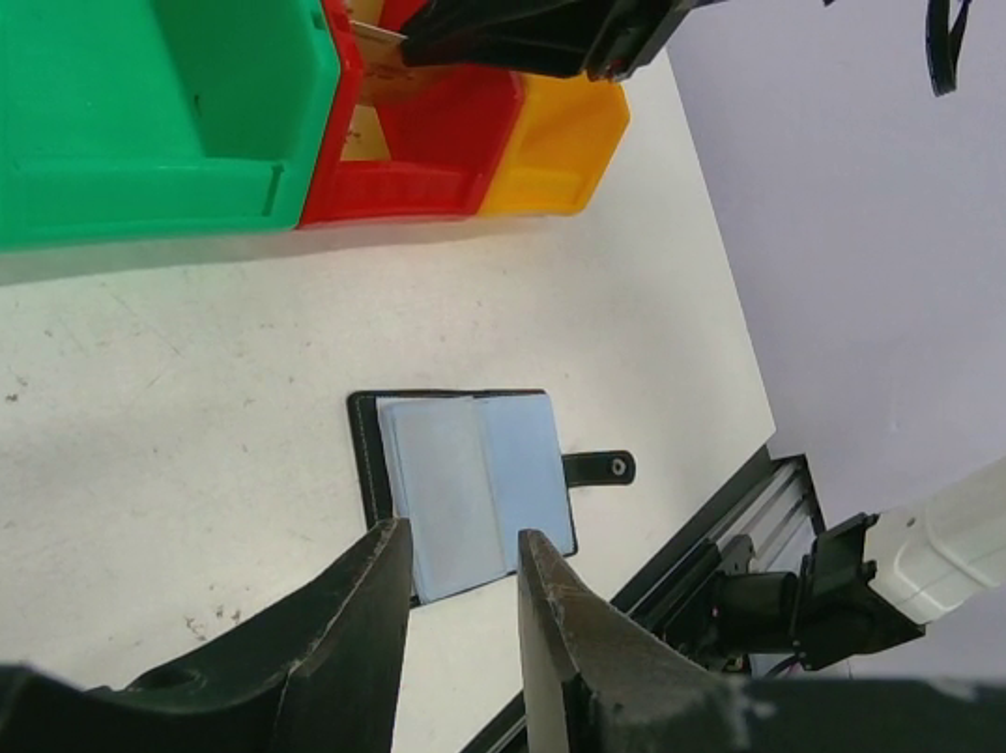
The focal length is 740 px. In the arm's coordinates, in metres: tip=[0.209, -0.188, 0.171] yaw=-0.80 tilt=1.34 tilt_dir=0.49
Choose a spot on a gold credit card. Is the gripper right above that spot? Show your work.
Gold credit card: at (391, 83)
Going straight down, the gripper lands at: (120, 600)
Offset right in the picture ≈ 0.071 m
Offset up in the picture ≈ 0.253 m
Picture right, in the arm's axes = (cos(yaw), sin(yaw)) = (cos(-0.80), sin(-0.80)) = (0.697, -0.717)
Picture up, in the arm's axes = (-sin(yaw), cos(yaw)) = (0.717, 0.697)
Move = offset right × picture right + offset up × picture up = 0.071 × (0.697, -0.717) + 0.253 × (0.717, 0.697) = (0.231, 0.125) m
Goal = tip + move = (0.209, -0.188) + (0.231, 0.125) = (0.440, -0.063) m
Length of the move = √(0.231² + 0.125²) = 0.263 m
Lined up (within 0.02 m)? 0.263 ≥ 0.02, so no
